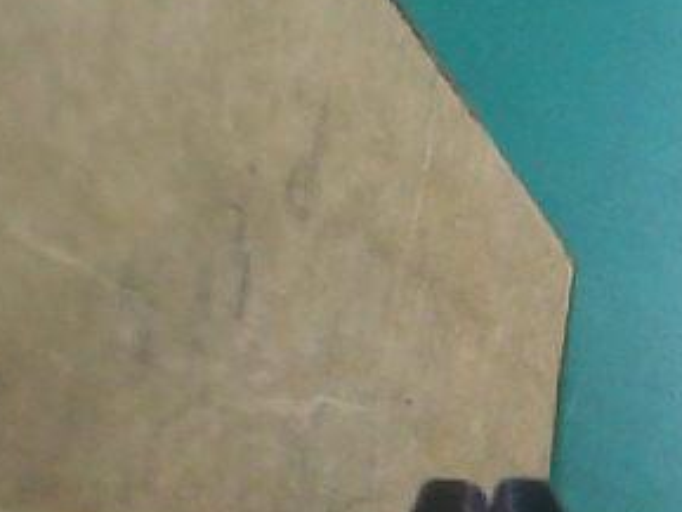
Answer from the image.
Would you say the spot at pixel (666, 336) sits under 20 inches away from the camera?
Yes.

i need the depth for the spot at pixel (612, 447)
Use a full sentence.
Seen from the camera, the spot at pixel (612, 447) lies at a depth of 8.7 inches.

distance camera the spot at pixel (678, 93)
Use a full sentence.
The spot at pixel (678, 93) lies at roughly 9.2 inches from the camera.

Tell me the distance from the viewpoint to the spot at pixel (546, 411). Use a full sentence.
The spot at pixel (546, 411) sits 8.4 inches from the camera.

Please report the distance between the lens and the spot at pixel (673, 322). Use a full sentence.
The picture puts the spot at pixel (673, 322) at a depth of 8.7 inches.

the depth at the spot at pixel (572, 430)? Use a full sentence.
Along the camera's viewing axis, the spot at pixel (572, 430) is 8.8 inches out.

